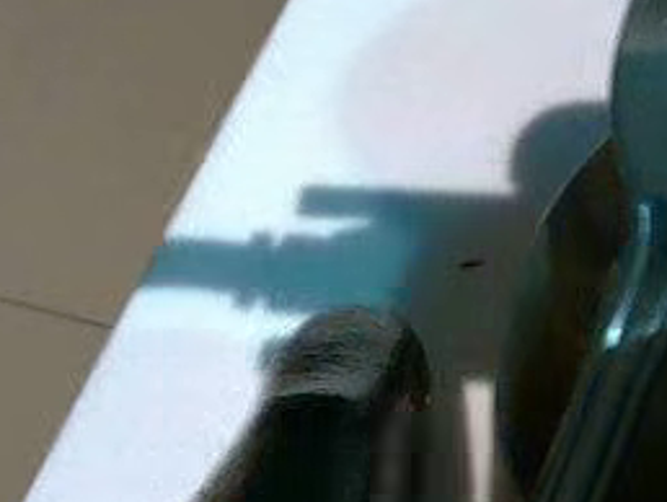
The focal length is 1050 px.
1. depth check: the spot at pixel (500, 104) vs the spoon at (559, 316), which is farther
The spot at pixel (500, 104) is the farther one.
2. From where this photo was taken, how far away is the spot at pixel (368, 417)?
About 8.0 centimeters.
3. The spot at pixel (526, 128) to the spoon at (559, 316), how far?
I'd say 3.4 centimeters.
4. I'm wondering how far the spot at pixel (466, 190) is from the spot at pixel (479, 231).
About 0.7 centimeters, straight-line.
